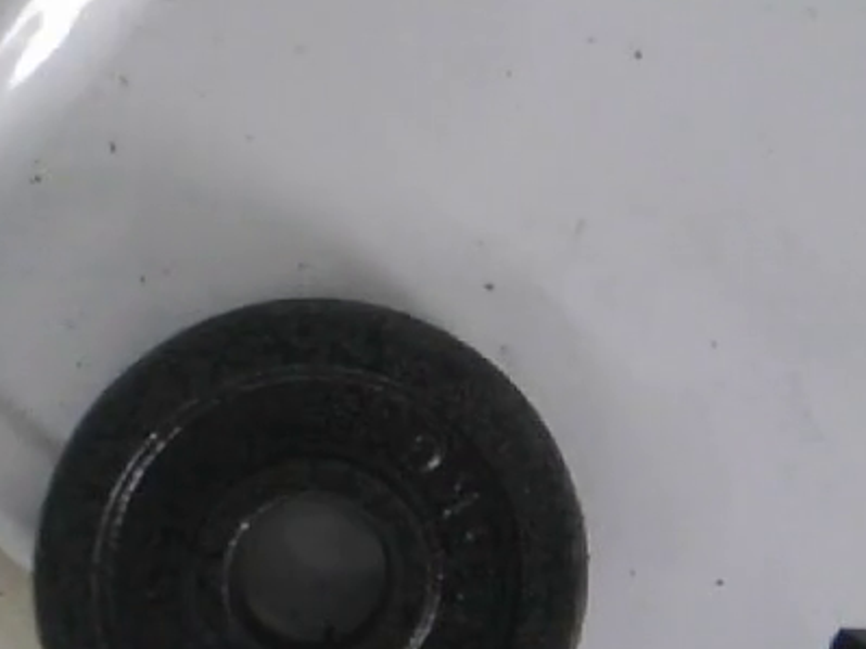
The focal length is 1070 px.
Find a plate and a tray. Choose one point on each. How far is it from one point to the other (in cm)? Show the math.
Plate: at (309, 571), depth ≈ 19.2 cm
Tray: at (732, 224), depth ≈ 18.9 cm
Gap across the image ≈ 9.7 cm
Depth gap = 19.2 - 18.9 = 0.3 cm
Straight-line distance = √(gap across the image² + depth gap²) = √(9.7² + 0.3²) = 9.7 cm
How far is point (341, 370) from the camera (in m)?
0.181
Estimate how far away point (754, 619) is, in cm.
19.6
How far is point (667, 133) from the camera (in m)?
0.189
